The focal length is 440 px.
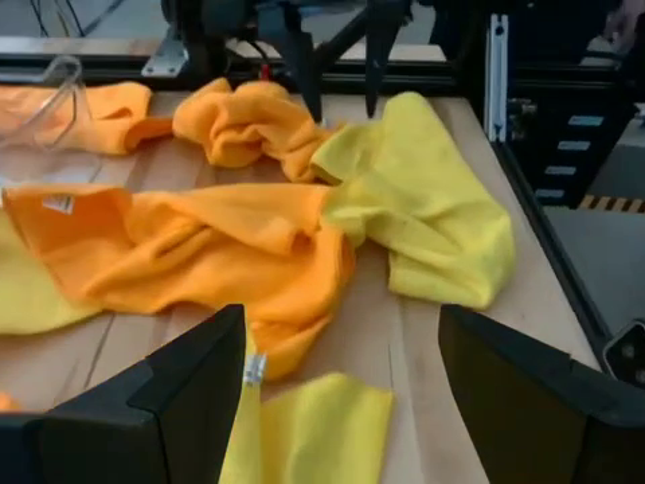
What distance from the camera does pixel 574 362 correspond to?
7.5 centimetres

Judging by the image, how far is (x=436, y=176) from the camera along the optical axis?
44.8cm

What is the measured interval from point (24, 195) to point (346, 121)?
14.32 inches

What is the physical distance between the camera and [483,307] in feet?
1.11

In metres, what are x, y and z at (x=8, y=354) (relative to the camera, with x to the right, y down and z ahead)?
(-0.226, 0.081, 0.300)

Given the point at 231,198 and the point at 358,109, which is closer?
the point at 231,198

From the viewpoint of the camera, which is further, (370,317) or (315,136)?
(315,136)

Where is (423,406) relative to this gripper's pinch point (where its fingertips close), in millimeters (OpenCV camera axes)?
(61, 89, 180)

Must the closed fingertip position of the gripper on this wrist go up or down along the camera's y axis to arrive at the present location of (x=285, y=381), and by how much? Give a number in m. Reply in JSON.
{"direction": "down", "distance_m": 0.075}

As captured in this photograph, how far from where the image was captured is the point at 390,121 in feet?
1.74

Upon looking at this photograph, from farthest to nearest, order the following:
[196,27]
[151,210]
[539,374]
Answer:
1. [196,27]
2. [151,210]
3. [539,374]

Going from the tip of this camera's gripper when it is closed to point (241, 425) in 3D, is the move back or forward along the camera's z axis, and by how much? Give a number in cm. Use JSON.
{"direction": "forward", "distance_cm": 12.9}

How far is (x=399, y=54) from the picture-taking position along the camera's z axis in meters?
0.69

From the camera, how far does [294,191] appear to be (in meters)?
0.41

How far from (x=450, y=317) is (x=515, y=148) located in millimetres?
628

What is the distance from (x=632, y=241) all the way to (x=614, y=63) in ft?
4.07

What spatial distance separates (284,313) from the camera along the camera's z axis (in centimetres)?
31.3

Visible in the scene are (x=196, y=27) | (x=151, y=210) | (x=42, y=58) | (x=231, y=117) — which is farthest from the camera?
(x=42, y=58)

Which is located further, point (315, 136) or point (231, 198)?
point (315, 136)

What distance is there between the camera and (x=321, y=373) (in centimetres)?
30.3

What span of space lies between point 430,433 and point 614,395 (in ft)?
0.78

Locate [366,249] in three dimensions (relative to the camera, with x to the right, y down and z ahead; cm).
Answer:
(3.8, 0.7, 38.9)

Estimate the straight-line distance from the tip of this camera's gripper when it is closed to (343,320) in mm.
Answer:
230

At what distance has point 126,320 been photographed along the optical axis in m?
0.33

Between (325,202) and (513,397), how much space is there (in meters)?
0.31

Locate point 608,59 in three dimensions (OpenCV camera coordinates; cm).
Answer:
(41.0, -26.2, 63.9)
